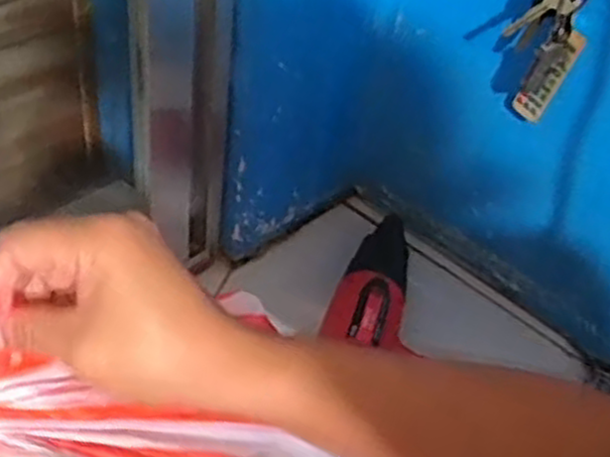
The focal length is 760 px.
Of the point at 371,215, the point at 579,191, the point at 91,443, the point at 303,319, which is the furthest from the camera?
the point at 371,215

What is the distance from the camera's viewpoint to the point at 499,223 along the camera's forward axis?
79.3cm

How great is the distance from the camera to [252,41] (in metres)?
0.651

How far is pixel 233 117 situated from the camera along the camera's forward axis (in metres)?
0.700

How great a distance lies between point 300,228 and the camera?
2.860 ft

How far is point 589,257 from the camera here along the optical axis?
731 mm

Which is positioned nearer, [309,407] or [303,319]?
[309,407]

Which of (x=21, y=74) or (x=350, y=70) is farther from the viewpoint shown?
(x=21, y=74)

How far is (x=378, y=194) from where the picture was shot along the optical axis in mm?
892

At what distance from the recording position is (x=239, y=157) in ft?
2.405

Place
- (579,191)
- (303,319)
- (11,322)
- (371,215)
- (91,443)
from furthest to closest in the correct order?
(371,215)
(303,319)
(579,191)
(91,443)
(11,322)

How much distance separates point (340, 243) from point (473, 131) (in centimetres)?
20.4

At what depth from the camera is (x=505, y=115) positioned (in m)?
0.714

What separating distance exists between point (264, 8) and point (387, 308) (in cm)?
28.8

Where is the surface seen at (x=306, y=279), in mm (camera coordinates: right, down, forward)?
(2, 55, 831)

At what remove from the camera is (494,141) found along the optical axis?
73.9 centimetres

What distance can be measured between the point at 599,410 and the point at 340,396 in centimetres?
14.0

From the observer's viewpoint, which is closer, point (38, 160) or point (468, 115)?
point (468, 115)

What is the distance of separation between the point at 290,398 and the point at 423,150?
1.705ft

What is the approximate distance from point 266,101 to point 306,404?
1.381 ft

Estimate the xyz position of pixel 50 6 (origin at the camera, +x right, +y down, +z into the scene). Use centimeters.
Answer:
(-28.2, -24.6, 83.3)

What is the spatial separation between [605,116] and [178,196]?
0.404 metres

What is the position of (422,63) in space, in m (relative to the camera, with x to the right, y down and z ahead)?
(0.115, -0.162, 0.750)
